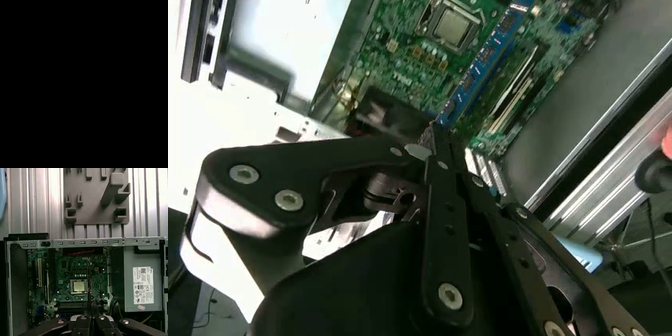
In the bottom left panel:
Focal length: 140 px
Check which of pixel (x=129, y=178) and pixel (x=89, y=250) is farther from the camera.
Pixel (x=129, y=178) sits farther back.

What's the depth of pixel (x=99, y=213) in this frame? Measure in inches. Round it.
Roughly 17 inches.

Tell me how far into the scene pixel (x=155, y=239) sits, measured from the camera. Measure in inches. Round it.
Pixel (x=155, y=239) sits about 11 inches away.

What distance is the motherboard near (x=67, y=272) from the camera at? Measure in inches. Round it.
Around 17 inches.

Is pixel (x=114, y=232) nearer the camera than pixel (x=148, y=267), or is it the reverse?
The nearer one is pixel (x=148, y=267).

How far off is pixel (x=14, y=231) from whoever took this picture? Measure in inches. Round it.
17 inches.

